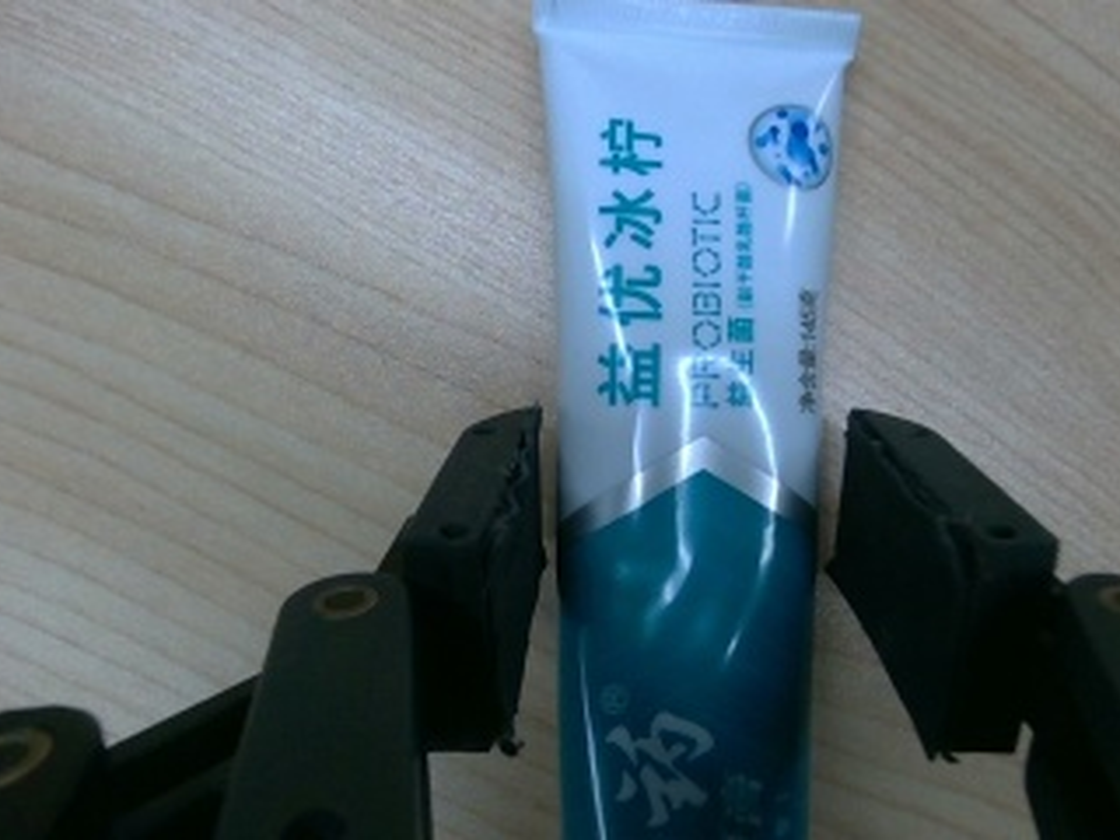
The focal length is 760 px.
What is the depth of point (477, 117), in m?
0.114
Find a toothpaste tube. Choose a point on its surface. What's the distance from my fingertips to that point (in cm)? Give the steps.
Where the fingertips would meet: pixel (688, 464), depth ≈ 11.2 cm
Toothpaste tube: pixel (694, 85), depth ≈ 8.6 cm
Forward = object depth - fingertip depth = 8.6 - 11.2 = -2.6 cm
Right of the fingertips ≈ -0.1 cm
Down from the fingertips ≈ -4.4 cm
Total distance = √(forward² + right² + down²) = √((-2.6)² + (-0.1)² + (-4.4)²) = 5.1 cm
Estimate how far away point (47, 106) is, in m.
0.114
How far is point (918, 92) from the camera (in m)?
0.115
